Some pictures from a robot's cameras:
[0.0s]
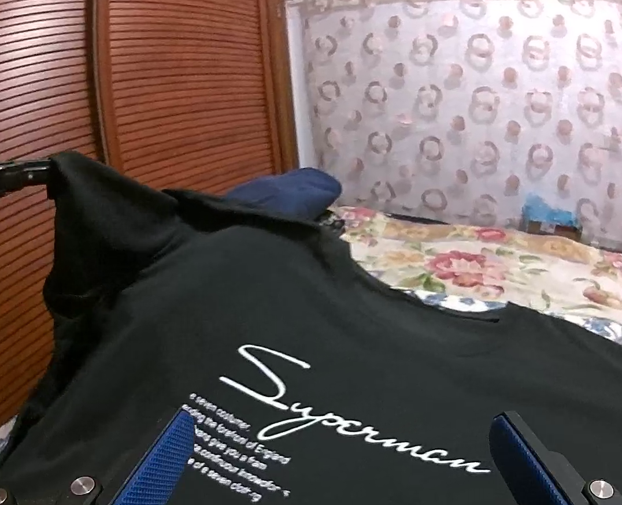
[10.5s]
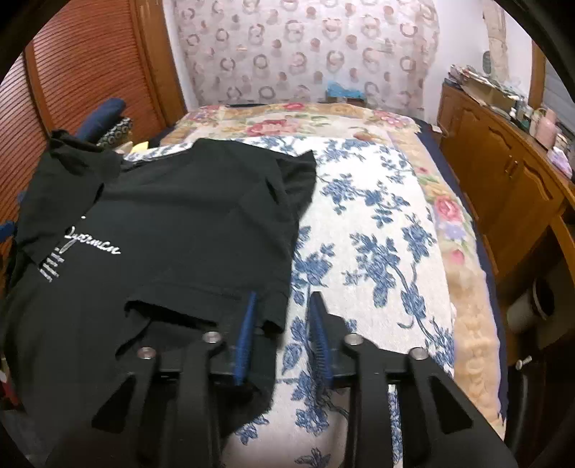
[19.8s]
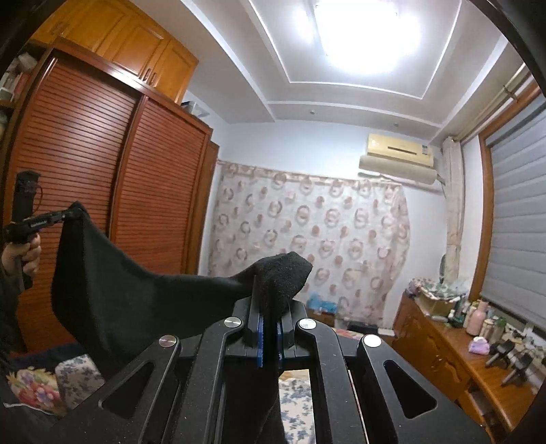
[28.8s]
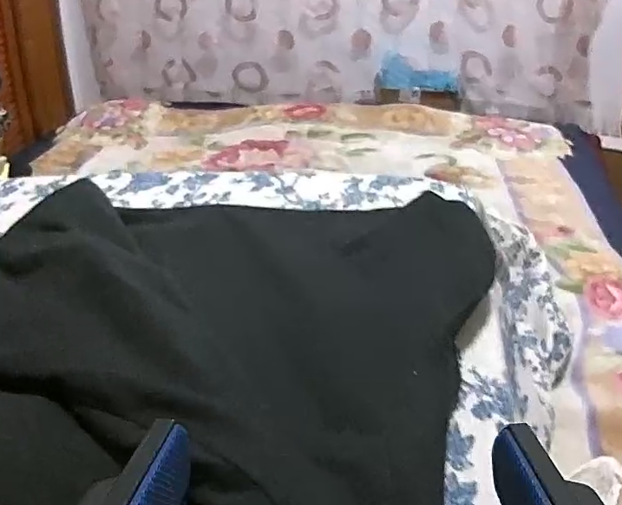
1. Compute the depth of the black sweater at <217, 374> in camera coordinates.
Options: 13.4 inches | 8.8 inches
8.8 inches
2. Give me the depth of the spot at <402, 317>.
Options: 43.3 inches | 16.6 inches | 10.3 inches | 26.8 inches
10.3 inches
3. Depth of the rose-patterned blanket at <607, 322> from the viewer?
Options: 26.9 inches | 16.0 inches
26.9 inches
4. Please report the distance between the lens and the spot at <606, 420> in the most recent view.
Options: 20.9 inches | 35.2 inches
20.9 inches
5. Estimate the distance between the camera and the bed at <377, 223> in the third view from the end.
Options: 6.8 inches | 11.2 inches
6.8 inches
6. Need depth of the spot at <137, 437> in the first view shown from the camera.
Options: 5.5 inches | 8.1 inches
8.1 inches
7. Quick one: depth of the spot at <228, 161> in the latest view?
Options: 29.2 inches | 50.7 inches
50.7 inches
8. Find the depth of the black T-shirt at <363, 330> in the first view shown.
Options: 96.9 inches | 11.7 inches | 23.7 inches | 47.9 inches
11.7 inches
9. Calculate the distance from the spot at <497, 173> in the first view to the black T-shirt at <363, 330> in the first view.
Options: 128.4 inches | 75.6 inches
75.6 inches
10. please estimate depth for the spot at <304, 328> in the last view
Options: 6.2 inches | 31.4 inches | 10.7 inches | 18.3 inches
10.7 inches
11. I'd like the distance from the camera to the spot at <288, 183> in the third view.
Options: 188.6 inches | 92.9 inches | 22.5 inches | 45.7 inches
92.9 inches
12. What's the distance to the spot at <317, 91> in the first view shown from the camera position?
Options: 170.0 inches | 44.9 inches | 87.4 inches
87.4 inches
